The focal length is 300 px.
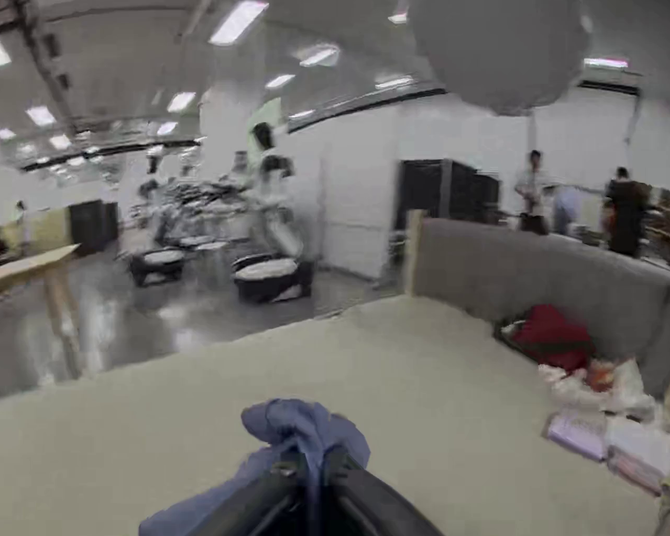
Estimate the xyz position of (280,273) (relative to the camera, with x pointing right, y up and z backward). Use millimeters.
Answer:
(-450, -43, -2443)

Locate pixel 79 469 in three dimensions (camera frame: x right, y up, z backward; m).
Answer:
(-0.500, -0.368, -0.335)

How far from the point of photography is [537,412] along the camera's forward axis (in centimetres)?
53.1

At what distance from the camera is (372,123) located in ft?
9.131

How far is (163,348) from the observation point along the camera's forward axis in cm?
183.3

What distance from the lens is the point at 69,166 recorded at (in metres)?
5.186

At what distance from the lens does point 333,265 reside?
11.556 ft

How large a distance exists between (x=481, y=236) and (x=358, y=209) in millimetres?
2188

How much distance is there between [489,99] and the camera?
3.660 ft

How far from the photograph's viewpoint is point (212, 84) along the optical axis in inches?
191.87

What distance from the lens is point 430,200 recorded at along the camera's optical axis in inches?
165.97

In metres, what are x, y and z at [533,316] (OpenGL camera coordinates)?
(0.613, -0.123, -0.786)

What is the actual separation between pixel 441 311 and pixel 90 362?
7.541ft

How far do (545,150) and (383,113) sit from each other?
4484 millimetres

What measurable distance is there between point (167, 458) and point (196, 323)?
79.97 inches

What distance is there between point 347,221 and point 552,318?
2655mm

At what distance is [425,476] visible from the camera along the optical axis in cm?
40.0

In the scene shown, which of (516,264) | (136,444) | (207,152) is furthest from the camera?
(207,152)

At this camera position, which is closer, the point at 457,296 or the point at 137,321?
the point at 457,296

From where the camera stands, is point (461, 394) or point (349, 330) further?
point (349, 330)

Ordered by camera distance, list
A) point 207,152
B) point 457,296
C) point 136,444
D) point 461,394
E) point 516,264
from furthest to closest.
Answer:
point 207,152
point 457,296
point 516,264
point 461,394
point 136,444

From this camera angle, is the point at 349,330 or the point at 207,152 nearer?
the point at 349,330

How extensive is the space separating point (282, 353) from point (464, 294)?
713 millimetres
